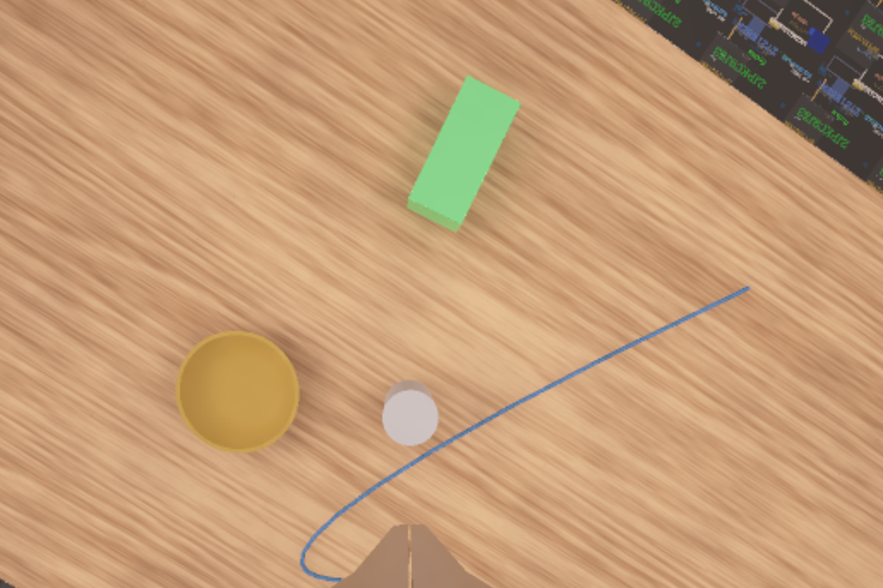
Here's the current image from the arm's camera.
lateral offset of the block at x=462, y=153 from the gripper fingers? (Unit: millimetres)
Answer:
right by 36
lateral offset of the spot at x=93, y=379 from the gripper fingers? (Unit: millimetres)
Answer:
left by 236
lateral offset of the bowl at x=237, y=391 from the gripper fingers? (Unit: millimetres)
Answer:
left by 127
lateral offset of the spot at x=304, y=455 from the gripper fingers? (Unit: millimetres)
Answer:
left by 79
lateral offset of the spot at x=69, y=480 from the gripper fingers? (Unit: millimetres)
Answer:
left by 259
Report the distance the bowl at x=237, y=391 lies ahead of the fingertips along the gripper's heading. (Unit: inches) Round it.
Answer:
9
